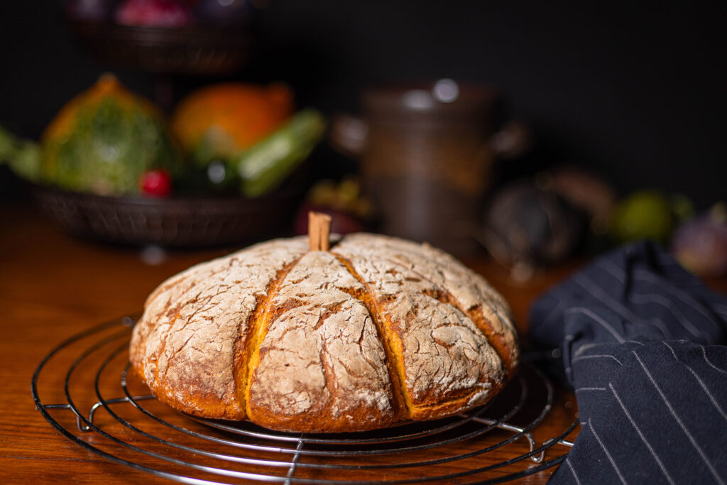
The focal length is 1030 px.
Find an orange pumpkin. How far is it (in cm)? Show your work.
Location: (230, 118)
Edges: (175, 133), (292, 99)
Span in pixels = √((292 − 175)² + (133 − 99)²) = 122 px
Actual span ≈ 12.7 cm
Depth = focal length × actual span ÷ span in pixels = 1030 × 12.7 ÷ 122 = 107.2 cm
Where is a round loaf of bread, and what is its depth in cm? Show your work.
Location: (325, 335)
Edges: (133, 341), (514, 332)
Span in pixels = √((514 − 133)² + (341 − 332)²) = 381 px
Actual span ≈ 24.9 cm
Depth = focal length × actual span ÷ span in pixels = 1030 × 24.9 ÷ 381 = 67.3 cm
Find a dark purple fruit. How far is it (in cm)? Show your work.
Location: (532, 226)
Edges: (484, 221), (584, 231)
Span in pixels = √((584 − 484)² + (231 − 221)²) = 100 px
Actual span ≈ 10.1 cm
Depth = focal length × actual span ÷ span in pixels = 1030 × 10.1 ÷ 100 = 104.0 cm
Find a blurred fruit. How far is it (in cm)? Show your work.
Location: (105, 141)
Edges: (41, 154), (165, 129)
Span in pixels = √((165 − 41)² + (154 − 129)²) = 126 px
Actual span ≈ 12.1 cm
Depth = focal length × actual span ÷ span in pixels = 1030 × 12.1 ÷ 126 = 98.9 cm
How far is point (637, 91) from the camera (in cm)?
117.6
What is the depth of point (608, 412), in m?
0.66
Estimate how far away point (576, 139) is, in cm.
119.3
